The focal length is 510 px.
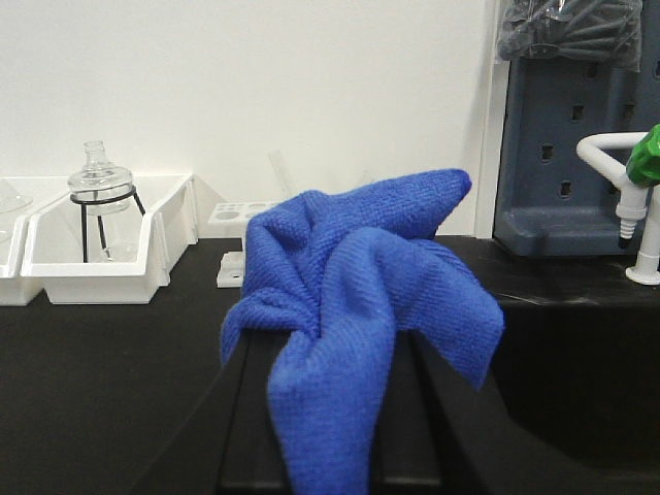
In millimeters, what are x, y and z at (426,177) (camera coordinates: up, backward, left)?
(14, -136, -26)

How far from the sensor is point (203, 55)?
0.751m

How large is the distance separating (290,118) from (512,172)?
34.3 cm

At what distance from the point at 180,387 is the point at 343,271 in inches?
17.74

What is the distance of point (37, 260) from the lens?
0.639m

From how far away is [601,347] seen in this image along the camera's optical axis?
0.647m

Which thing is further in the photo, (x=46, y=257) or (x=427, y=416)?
(x=46, y=257)

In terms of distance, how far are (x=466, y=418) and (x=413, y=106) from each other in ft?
2.399

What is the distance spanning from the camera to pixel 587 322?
636 millimetres

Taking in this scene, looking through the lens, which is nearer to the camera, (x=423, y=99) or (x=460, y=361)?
(x=460, y=361)

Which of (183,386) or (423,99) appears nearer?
(183,386)

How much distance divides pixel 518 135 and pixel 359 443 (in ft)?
2.409

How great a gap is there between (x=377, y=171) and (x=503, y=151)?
0.622 ft

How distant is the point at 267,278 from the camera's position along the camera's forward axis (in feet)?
0.372

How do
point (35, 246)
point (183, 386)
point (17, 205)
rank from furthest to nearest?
point (17, 205), point (35, 246), point (183, 386)

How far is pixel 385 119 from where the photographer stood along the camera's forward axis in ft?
2.553

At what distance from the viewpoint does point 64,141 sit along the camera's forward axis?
2.648ft

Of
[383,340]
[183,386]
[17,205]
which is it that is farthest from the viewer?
[17,205]

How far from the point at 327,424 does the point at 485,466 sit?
0.086 ft

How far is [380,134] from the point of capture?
787mm

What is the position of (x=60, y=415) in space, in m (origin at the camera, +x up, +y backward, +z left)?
(-0.170, -0.477, 0.247)

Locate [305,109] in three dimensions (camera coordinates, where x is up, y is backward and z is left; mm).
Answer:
(185, -776, 34)

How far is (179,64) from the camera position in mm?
756
